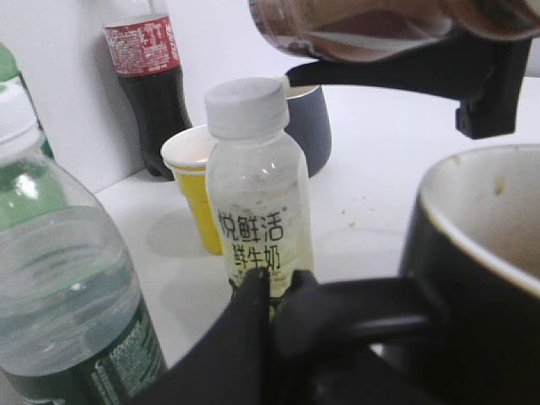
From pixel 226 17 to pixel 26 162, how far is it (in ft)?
1.503

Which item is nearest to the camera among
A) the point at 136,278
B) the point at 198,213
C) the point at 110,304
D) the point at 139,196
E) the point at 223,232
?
the point at 110,304

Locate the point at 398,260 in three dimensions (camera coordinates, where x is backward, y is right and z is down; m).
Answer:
(-0.296, 0.091, 0.051)

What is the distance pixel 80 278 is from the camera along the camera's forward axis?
15.0 cm

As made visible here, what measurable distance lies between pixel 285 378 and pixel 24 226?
0.363 ft

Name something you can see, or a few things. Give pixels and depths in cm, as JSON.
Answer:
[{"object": "yellow cup", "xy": [195, 181], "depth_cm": 28.6}]

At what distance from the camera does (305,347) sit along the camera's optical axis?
6.8cm

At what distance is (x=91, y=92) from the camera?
0.419 m

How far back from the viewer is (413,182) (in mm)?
386

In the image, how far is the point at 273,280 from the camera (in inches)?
8.76

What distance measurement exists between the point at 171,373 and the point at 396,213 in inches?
11.97

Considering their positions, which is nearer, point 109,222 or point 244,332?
point 244,332

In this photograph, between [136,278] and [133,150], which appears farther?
[133,150]

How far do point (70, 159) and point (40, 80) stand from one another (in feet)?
0.257

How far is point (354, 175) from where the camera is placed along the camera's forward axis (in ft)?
1.352

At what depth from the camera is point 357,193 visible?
1.249 feet

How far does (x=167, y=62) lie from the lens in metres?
0.398

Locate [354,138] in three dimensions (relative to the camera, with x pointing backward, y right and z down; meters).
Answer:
(-0.485, 0.099, -0.058)
